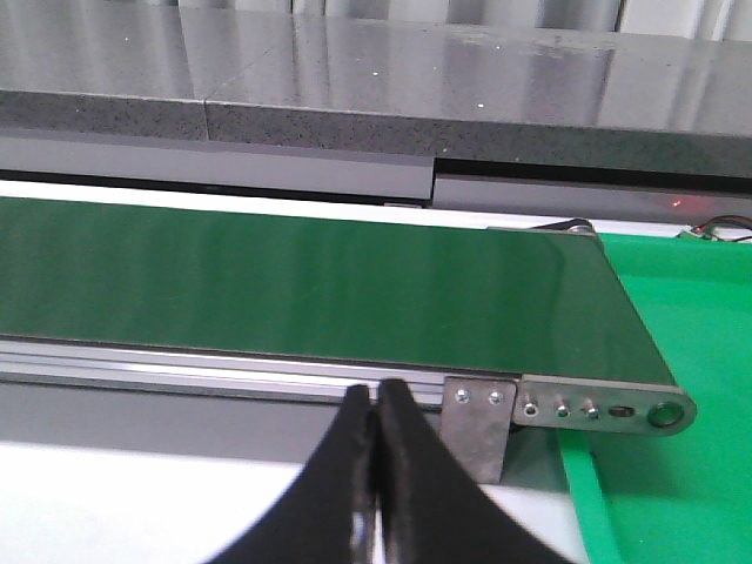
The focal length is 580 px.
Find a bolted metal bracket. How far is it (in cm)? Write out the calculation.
Position in the image: (476, 408)
Edges: (441, 426), (508, 433)
Apparent span = √((508 - 441)² + (433 - 426)²) = 67 px
Real span ≈ 3.2 cm
Depth = focal length × real span / apparent span = 580 × 3.2 / 67 = 27.7 cm
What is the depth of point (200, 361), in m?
0.276
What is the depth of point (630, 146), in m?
0.531
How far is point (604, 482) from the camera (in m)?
0.304
